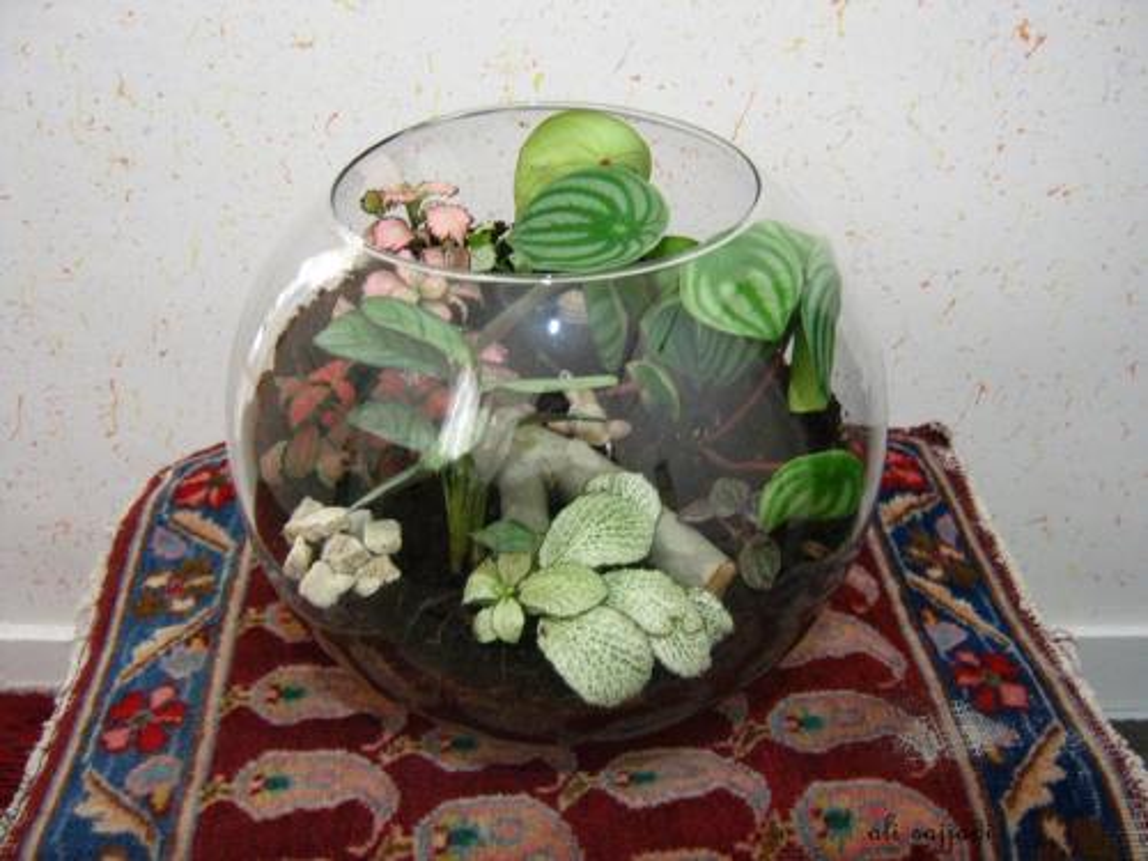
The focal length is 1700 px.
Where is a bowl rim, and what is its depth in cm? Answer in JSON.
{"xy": [554, 276], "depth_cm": 71.8}
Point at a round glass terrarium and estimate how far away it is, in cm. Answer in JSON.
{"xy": [554, 419], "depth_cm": 73.6}
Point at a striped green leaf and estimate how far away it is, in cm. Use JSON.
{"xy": [591, 221], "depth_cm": 76.6}
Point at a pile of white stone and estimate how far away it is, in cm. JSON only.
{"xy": [338, 552], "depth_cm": 75.6}
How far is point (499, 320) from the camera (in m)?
0.731
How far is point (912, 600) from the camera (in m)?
0.979
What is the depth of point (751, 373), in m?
0.752
